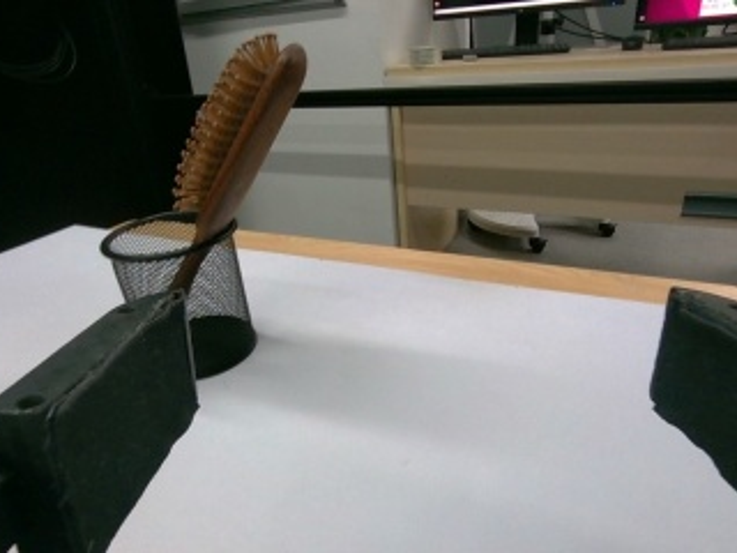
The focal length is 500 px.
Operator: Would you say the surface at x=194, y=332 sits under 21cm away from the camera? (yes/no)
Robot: No.
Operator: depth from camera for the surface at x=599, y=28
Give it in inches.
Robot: ~67.6in.
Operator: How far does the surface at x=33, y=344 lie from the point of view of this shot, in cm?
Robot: ~41.4cm.
